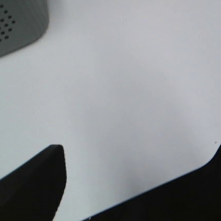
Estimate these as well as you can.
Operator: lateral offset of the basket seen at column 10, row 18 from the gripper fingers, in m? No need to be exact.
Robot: Looks like 0.18 metres left.
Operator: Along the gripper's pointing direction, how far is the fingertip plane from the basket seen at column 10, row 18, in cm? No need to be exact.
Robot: Still 26 centimetres.
